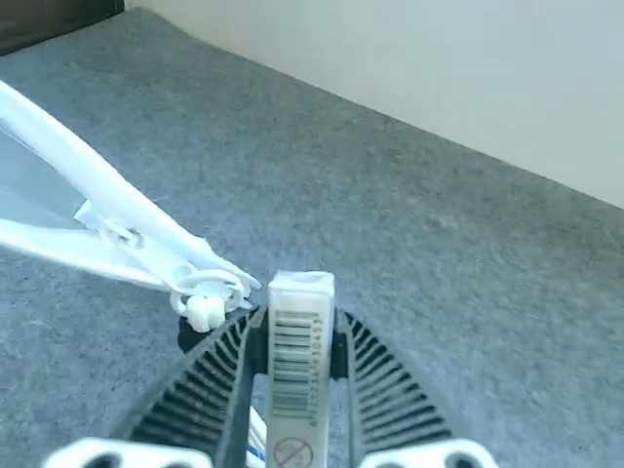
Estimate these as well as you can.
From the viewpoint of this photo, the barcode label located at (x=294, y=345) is 0.115 m away.
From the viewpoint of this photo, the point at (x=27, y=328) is 0.303 m away.
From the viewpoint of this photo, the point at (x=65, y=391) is 0.275 m away.
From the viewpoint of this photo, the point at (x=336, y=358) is 0.118 m away.
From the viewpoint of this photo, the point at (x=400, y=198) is 0.417 m away.
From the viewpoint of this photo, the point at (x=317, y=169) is 0.439 m away.
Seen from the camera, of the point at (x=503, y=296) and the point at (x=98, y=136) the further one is the point at (x=98, y=136).
